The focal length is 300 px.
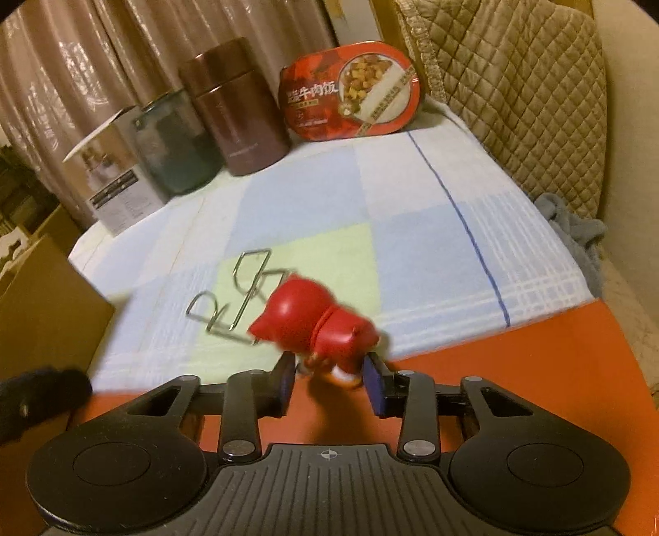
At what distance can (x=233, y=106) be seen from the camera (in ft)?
1.137

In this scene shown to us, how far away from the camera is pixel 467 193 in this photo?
246 millimetres

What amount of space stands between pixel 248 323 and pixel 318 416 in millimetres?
96

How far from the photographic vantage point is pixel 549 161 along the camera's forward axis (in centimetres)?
43.8

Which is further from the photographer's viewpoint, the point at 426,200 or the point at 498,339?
the point at 426,200

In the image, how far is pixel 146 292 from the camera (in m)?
0.308

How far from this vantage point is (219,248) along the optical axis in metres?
0.311

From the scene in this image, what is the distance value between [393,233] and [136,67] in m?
1.374

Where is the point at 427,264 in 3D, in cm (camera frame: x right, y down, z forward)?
(7.0, -1.4, 21.0)

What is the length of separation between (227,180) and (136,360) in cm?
29.5

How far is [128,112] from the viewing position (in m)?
0.390

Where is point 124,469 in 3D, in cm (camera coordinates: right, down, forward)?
(-3.8, 3.5, 4.0)

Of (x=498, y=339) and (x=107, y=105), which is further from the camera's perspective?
(x=107, y=105)

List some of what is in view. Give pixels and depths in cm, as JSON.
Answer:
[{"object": "red figurine", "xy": [317, 326], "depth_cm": 16.4}]

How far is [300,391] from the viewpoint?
0.179m

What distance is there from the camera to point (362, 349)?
0.485 feet

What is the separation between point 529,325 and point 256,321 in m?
0.165

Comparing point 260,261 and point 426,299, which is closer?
point 426,299
